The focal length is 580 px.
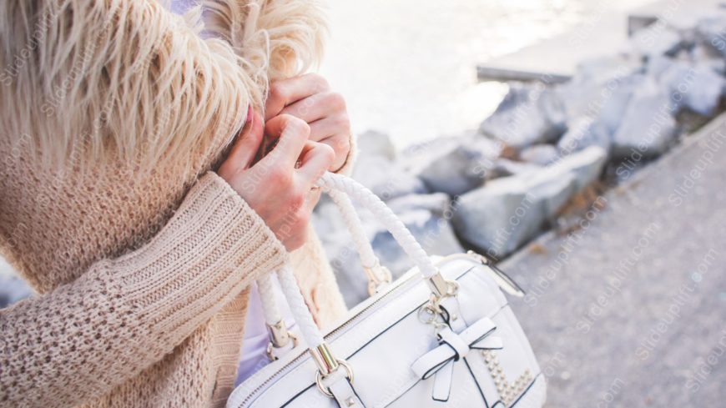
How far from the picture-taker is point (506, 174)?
3.39 m

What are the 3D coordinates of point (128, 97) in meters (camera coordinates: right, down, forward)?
(-0.29, -0.13, 0.71)

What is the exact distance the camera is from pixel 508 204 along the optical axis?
284cm

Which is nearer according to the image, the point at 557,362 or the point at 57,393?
the point at 57,393

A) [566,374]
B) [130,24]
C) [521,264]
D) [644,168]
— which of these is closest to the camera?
[130,24]

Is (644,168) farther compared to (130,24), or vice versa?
(644,168)

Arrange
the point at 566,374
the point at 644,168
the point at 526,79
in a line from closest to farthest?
the point at 566,374, the point at 644,168, the point at 526,79

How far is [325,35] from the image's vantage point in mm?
1037

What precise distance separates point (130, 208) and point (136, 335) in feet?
0.55

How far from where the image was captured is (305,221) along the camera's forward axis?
3.01 ft

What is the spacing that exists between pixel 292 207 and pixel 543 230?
234 cm

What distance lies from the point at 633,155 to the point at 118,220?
3.21 metres

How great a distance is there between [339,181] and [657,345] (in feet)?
5.87

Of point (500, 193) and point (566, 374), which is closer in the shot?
point (566, 374)

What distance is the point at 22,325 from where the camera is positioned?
718mm

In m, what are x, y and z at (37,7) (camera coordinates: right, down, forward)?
(-0.37, -0.22, 0.65)

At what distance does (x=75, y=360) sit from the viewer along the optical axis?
0.72 meters

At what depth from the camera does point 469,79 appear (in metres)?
4.84

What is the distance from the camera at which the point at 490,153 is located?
3.43 m

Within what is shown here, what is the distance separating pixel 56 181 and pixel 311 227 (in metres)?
0.52

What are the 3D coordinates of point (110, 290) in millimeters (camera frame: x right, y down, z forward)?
(-320, 110, 729)

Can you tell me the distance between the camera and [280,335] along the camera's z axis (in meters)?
0.91

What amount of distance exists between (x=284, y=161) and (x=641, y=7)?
240 inches
